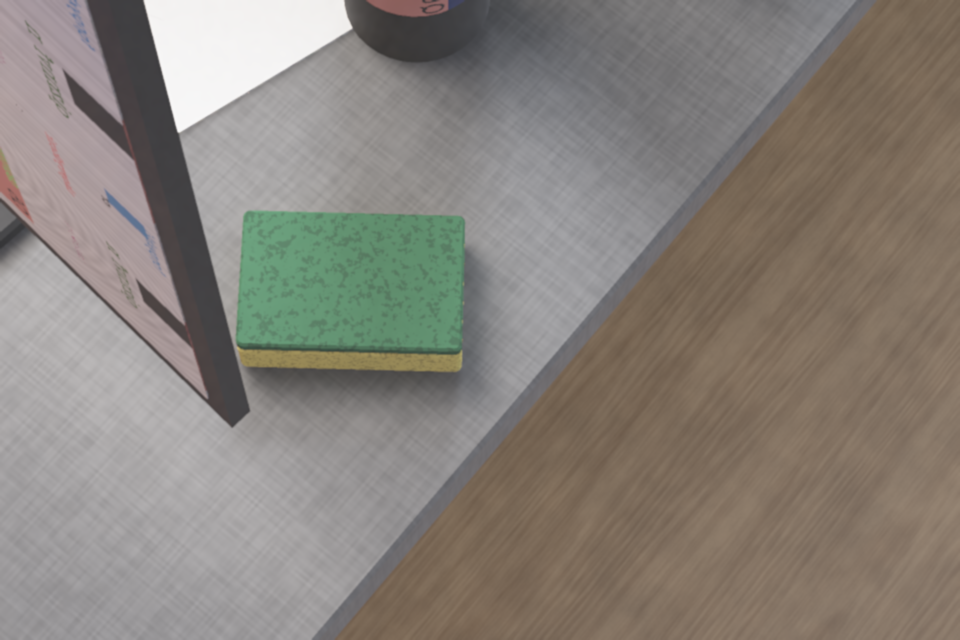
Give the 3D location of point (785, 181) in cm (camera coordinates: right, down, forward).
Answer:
(21.3, -9.7, 160.1)

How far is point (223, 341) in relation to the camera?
2.154ft

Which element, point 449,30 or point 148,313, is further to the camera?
point 449,30

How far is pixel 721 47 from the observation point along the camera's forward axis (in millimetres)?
935

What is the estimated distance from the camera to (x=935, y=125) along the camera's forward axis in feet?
5.306

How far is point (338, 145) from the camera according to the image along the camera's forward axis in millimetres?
918

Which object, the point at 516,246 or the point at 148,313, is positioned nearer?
the point at 148,313

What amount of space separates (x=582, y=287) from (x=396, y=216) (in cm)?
7.9

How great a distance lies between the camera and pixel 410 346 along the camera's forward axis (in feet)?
2.823

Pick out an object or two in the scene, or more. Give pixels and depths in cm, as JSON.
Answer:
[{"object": "sponge", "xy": [351, 291], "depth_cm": 86.8}]

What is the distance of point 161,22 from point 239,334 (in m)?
0.151

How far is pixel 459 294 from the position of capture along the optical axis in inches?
34.18

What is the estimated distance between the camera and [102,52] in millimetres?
492

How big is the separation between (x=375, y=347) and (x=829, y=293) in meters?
0.765

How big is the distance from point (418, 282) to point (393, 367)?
3.5 cm

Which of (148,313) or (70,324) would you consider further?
(70,324)

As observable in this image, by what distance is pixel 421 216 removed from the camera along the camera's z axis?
2.884 feet

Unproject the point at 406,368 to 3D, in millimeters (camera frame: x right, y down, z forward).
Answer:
(-28, 19, 881)
